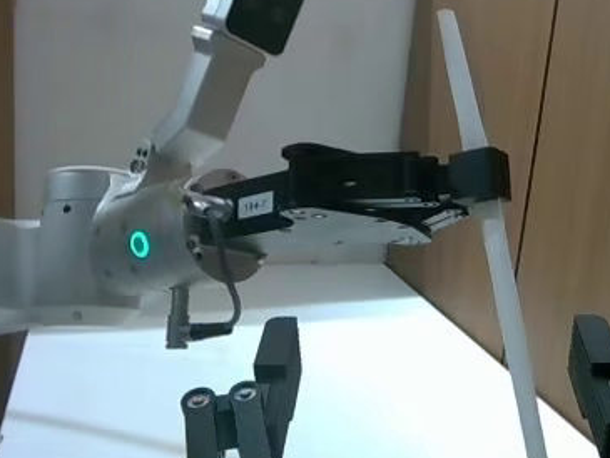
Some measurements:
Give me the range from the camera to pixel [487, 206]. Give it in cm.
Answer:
Somewhere near 22.8cm.
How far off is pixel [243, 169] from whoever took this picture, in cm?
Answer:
I'd estimate 98.4cm.
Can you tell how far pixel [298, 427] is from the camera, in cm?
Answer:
Pixel [298, 427] sits about 61.3cm away.
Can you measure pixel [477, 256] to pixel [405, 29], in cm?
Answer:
38.9cm
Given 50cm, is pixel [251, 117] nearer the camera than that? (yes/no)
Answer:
no
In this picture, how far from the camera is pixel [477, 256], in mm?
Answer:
813mm, roughly.
